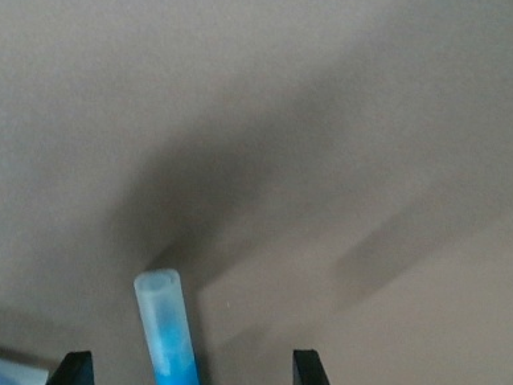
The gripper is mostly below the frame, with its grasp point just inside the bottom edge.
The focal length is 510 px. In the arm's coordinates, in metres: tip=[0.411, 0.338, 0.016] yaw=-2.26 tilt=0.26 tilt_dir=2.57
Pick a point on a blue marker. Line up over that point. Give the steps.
Blue marker: pixel (157, 289)
Where the gripper would land: (193, 332)
Error right in the picture ≈ -0.012 m
Error up in the picture ≈ 0.019 m
Picture right, in the arm's axes = (cos(yaw), sin(yaw)) = (cos(-2.26), sin(-2.26)) = (-0.636, -0.772)
Picture up, in the arm's axes = (-sin(yaw), cos(yaw)) = (0.772, -0.636)
Move = error right × picture right + error up × picture up = -0.012 × (-0.636, -0.772) + 0.019 × (0.772, -0.636) = (0.022, -0.003) m
New position = tip + move = (0.411, 0.338) + (0.022, -0.003) = (0.433, 0.335) m
Distance to move = √(0.022² + (-0.003)²) = 0.022 m
Lined up before the move (within 0.02 m)? 0.022 ≥ 0.02, so no
